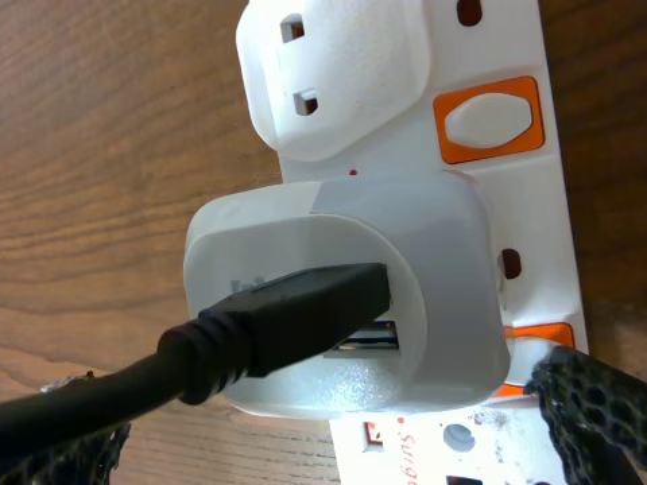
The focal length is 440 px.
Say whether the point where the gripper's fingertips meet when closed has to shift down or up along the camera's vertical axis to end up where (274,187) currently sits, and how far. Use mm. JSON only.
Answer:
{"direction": "up", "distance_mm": 45}

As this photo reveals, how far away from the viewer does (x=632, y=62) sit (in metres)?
0.101

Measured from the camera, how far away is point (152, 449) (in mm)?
206

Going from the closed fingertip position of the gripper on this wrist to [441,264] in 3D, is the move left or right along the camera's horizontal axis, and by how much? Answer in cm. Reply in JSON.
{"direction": "right", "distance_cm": 2.3}

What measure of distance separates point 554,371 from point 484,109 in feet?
0.183

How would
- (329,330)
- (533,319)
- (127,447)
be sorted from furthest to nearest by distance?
(127,447) → (533,319) → (329,330)

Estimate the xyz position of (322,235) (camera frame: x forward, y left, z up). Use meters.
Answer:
(0.077, 0.000, 0.001)

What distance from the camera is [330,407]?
0.275 feet

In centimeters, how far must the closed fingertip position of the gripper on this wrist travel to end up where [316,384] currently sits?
1.3

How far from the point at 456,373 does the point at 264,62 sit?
8.5 cm

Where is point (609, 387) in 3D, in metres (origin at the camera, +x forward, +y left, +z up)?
(0.074, -0.048, -0.024)

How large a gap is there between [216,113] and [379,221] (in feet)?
0.351

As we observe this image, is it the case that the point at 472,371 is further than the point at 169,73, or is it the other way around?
the point at 169,73

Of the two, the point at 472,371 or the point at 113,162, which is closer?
the point at 472,371

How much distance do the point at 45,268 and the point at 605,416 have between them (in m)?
0.243

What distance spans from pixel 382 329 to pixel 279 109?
0.207 ft

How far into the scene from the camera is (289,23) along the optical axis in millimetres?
109

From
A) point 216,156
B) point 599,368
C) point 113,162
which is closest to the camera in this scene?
point 599,368

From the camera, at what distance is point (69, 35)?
0.187 meters

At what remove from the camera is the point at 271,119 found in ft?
0.368

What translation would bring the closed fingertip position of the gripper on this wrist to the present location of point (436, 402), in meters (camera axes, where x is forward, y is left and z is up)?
(-0.016, -0.023, 0.006)

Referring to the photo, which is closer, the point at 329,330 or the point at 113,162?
the point at 329,330

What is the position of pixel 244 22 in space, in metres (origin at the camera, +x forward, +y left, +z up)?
(0.111, 0.020, 0.057)

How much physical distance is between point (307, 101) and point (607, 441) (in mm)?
92

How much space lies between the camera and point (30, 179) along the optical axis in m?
0.216

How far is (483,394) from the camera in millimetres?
77

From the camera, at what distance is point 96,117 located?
0.187 metres
